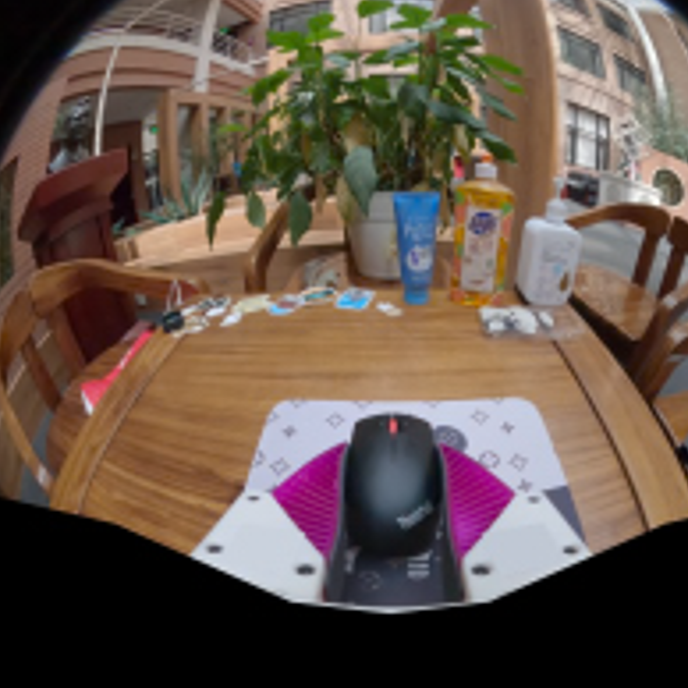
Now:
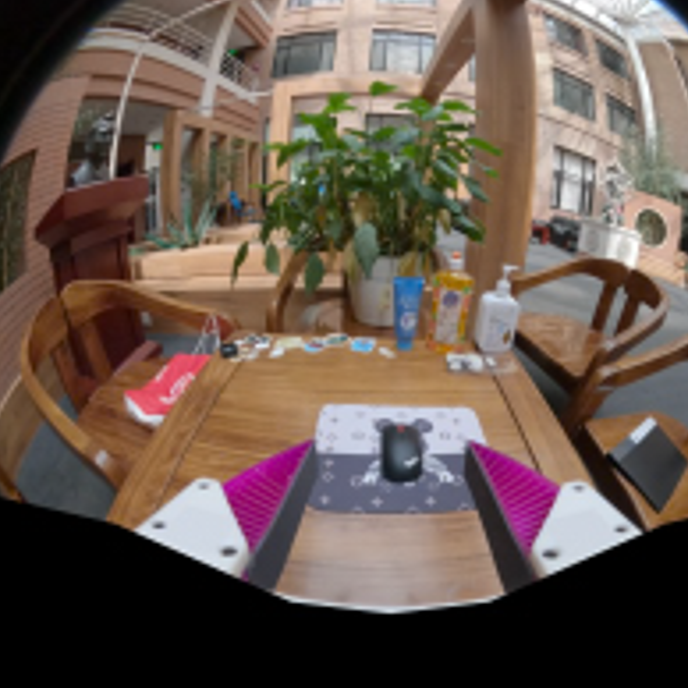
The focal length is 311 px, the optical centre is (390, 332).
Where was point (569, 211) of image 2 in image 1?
[585, 167]
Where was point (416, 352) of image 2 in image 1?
[434, 308]
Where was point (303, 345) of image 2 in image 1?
[269, 306]
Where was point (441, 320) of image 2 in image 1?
[469, 257]
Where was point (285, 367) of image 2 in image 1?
[238, 339]
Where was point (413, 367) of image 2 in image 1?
[429, 330]
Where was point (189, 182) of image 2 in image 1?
[189, 158]
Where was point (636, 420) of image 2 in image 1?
out of view
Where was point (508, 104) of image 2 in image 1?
[521, 40]
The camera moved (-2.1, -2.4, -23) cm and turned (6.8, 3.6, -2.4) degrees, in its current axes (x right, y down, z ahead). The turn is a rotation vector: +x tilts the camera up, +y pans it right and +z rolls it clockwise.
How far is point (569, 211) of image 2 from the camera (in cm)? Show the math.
In image 1: (585, 167)
Lens distortion: too large to triangulate
Depth by eye ≈ 605.8 cm
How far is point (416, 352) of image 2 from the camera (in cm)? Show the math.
In image 1: (434, 308)
Lens distortion: small
With the camera's turn undone = (434, 308) rotated by (-6.8, -3.6, 2.4) degrees = (414, 346)
Parallax in y = 346 - 352 = -6 px, too small to triangulate
Depth by eye ≈ 67.8 cm
